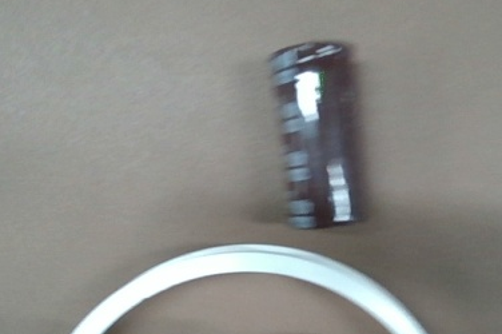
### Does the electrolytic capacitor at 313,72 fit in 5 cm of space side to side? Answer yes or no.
Yes

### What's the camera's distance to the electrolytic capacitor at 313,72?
6.8 in

